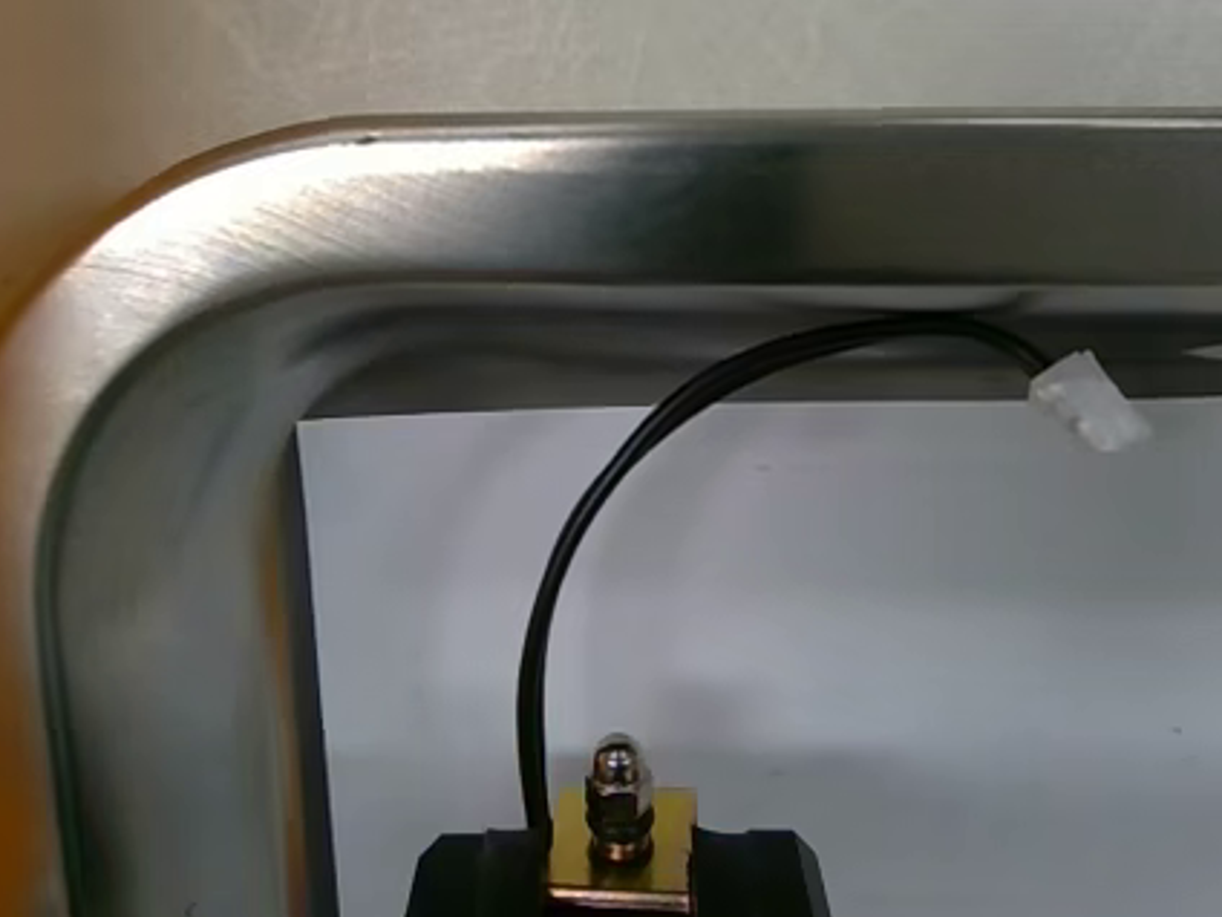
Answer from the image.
Input: which way does the metal tray at x=684, y=191 need to move to get to the white connector? left or right?
Output: Right.
Input: Which way, up or down in the image, would the white connector have to slide to end up at the metal tray at x=684, y=191?
Output: Up.
